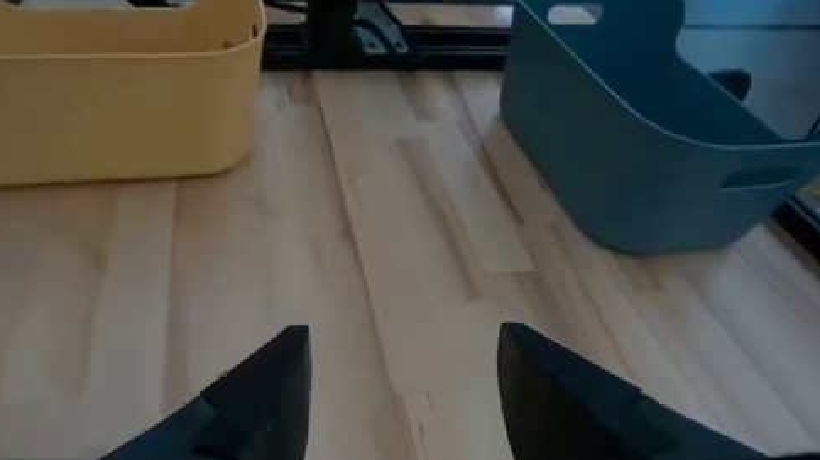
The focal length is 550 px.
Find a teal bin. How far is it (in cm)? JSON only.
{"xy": [666, 169], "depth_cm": 37.0}
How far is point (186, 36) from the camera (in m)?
0.522
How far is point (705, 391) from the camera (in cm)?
35.9
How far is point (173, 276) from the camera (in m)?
0.388
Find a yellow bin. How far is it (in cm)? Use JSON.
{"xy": [51, 95], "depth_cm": 37.2}
